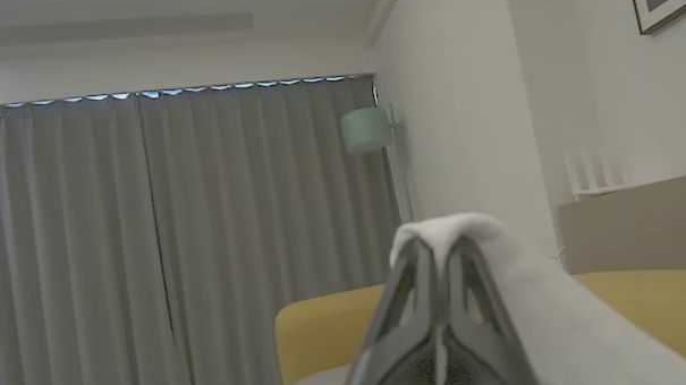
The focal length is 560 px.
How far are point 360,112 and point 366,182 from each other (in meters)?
0.693

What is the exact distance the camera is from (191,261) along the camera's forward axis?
358.4 centimetres

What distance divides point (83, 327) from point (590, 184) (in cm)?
294.9

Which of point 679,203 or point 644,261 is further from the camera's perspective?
point 644,261

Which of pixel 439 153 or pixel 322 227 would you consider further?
pixel 322 227

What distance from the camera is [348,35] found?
3.958m

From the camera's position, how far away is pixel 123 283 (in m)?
3.496

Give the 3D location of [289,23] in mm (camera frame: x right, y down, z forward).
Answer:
(-332, -1096, 3695)

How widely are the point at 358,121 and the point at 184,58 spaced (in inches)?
51.44

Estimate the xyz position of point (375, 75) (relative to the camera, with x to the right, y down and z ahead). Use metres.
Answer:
(0.237, -0.827, 3.928)

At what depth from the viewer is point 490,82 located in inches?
84.73

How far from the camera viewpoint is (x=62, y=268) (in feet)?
11.396

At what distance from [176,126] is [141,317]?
1.199 meters

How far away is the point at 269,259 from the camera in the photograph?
3652 millimetres

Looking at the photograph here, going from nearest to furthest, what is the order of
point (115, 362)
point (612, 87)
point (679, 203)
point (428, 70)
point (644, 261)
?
point (679, 203) → point (644, 261) → point (612, 87) → point (428, 70) → point (115, 362)

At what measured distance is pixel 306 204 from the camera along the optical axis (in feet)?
12.305

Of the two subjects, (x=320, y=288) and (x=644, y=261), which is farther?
(x=320, y=288)

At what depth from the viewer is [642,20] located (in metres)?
1.595

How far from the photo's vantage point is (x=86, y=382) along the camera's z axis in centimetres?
336.6

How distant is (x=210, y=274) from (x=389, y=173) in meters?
1.338

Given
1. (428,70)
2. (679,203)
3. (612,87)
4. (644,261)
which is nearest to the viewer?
(679,203)

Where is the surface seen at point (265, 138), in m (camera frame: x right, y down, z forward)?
(-0.494, -0.356, 3.792)

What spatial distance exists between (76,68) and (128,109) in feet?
1.278
